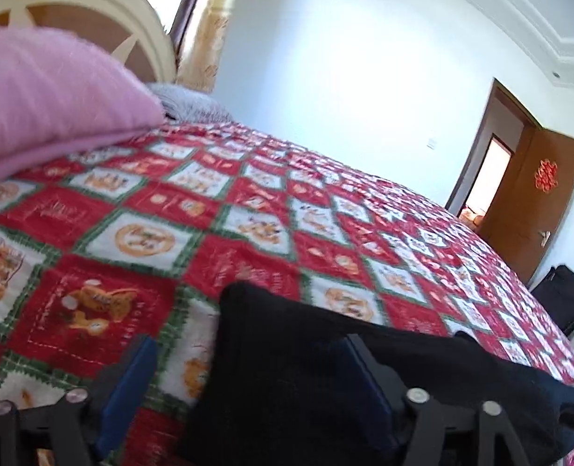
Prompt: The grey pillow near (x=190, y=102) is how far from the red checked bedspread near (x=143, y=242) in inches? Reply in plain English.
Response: My estimate is 38.9 in.

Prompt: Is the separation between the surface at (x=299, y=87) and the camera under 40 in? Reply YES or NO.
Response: NO

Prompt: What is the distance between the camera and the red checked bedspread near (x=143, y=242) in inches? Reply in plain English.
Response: It's about 8.5 in away.

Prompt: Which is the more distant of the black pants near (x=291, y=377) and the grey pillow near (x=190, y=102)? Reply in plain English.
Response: The grey pillow lies farther out.

